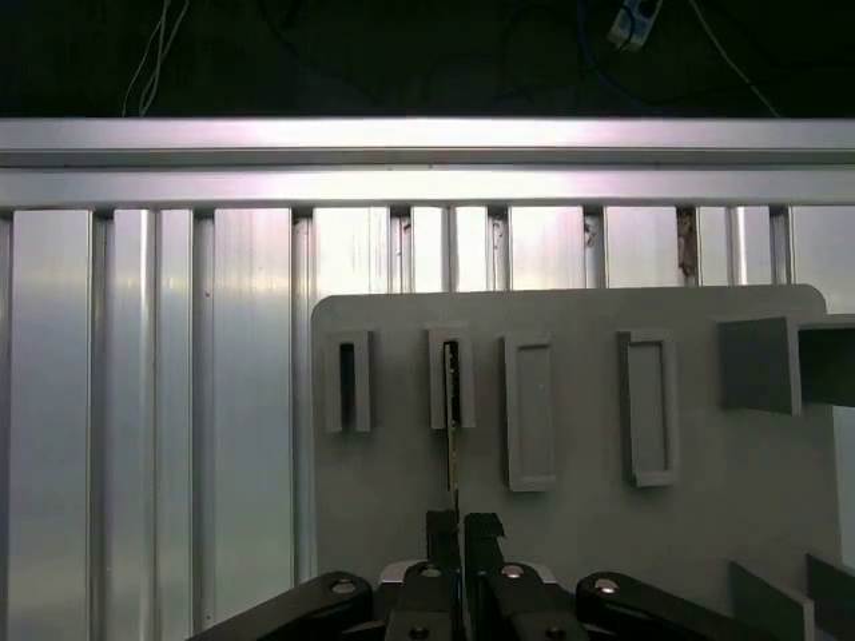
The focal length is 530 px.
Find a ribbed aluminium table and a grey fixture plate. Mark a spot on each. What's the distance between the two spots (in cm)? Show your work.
Ribbed aluminium table: pixel (160, 399), depth: about 20.9 cm
Grey fixture plate: pixel (589, 534), depth: about 20.5 cm
Gap in the image plane: about 17.7 cm
Depth gap = 20.9 - 20.5 = 0.4 cm
Straight-line distance = sqrt(gap in the image plane^2 + depth gap^2) = sqrt(17.7^2 + 0.4^2) = 17.7 cm
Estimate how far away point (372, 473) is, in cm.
20.4
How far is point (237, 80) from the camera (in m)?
1.042
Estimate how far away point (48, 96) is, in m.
1.035
